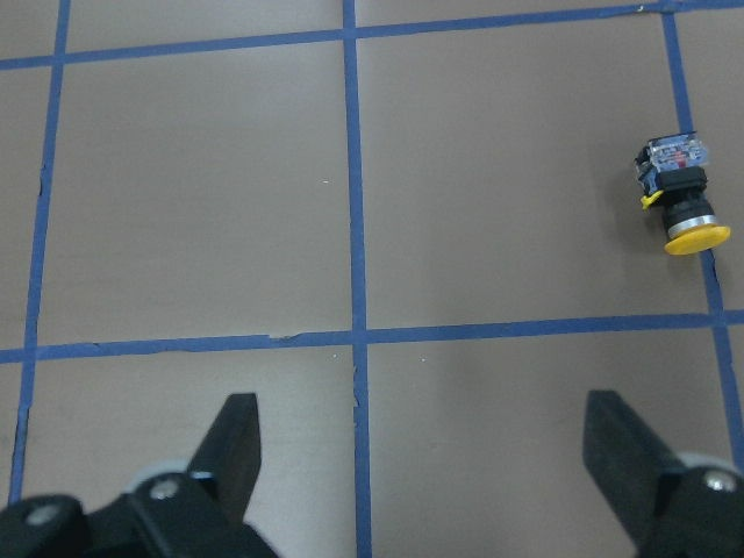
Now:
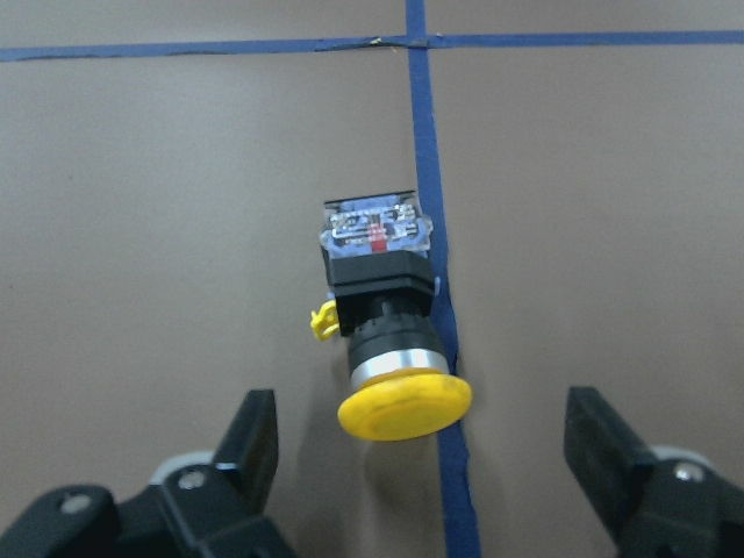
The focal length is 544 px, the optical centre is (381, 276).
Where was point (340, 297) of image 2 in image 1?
[666, 191]
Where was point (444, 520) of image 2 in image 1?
[705, 287]
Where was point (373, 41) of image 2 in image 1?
[638, 9]
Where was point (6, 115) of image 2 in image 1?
[420, 76]
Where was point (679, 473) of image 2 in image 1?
on the gripper
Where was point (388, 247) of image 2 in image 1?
[687, 164]
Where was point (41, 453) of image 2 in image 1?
[515, 264]
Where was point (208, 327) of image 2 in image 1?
[577, 203]
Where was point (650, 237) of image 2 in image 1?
out of view
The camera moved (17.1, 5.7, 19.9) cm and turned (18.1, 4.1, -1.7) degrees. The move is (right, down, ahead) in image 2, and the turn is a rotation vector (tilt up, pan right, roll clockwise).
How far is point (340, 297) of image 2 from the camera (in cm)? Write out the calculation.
In image 1: (666, 191)
Lens distortion: small
Corrected for the turn = (666, 191) rotated by (-18.1, -4.1, 1.7) degrees = (619, 372)
Parallax in x = 619 - 340 = 279 px
Pixels from centre = 619 - 381 = 238 px
Depth = (focal length * move right - pixels from centre * move ahead) / parallax = (544 * 17.1 - 238 * 19.9) / 279 = (9302.4 - 4736.2) / 279 = 4566.2 / 279 = 16.4 cm
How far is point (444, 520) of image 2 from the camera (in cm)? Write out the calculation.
In image 1: (705, 287)
Lens distortion: small
Corrected for the turn = (705, 287) rotated by (-18.1, -4.1, 1.7) degrees = (669, 472)
Parallax in x = 669 - 444 = 225 px
Pixels from centre = 669 - 381 = 288 px
Depth = (focal length * move right - pixels from centre * move ahead) / parallax = (544 * 17.1 - 288 * 19.9) / 225 = (9302.4 - 5731.2) / 225 = 3571.2 / 225 = 15.9 cm
